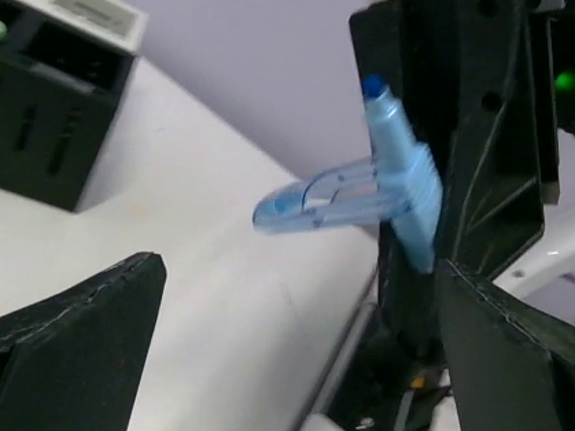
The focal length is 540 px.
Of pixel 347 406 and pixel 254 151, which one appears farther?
pixel 254 151

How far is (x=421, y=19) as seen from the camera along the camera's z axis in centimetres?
20.3

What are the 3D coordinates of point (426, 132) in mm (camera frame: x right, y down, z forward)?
(54, -32, 205)

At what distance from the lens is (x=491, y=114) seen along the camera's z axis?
182 mm

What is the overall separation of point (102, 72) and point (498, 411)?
20.47 inches

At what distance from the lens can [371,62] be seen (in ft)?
0.68

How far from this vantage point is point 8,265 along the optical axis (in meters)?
0.45

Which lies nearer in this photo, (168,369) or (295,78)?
(168,369)

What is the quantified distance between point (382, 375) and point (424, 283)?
0.39m

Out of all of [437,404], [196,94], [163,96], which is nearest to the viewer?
[437,404]

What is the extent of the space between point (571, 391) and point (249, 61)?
0.78m

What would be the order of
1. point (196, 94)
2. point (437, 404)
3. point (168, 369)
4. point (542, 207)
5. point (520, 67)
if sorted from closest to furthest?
point (520, 67) → point (542, 207) → point (168, 369) → point (437, 404) → point (196, 94)

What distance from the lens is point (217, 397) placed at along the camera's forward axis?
457 millimetres

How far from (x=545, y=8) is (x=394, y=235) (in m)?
0.10

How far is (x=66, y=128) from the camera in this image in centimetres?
46.3

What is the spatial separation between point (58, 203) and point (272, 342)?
0.24 m

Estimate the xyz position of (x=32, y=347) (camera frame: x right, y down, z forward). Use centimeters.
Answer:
(-4.1, 2.1, 8.8)

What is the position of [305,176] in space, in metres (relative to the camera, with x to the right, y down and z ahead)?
(0.029, -0.061, 0.838)

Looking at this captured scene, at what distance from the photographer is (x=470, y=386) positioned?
115 mm

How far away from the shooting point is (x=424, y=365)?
0.52 metres

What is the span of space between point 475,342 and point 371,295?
1.872 ft

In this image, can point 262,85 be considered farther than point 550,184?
Yes

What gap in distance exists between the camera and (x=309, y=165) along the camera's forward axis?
827mm
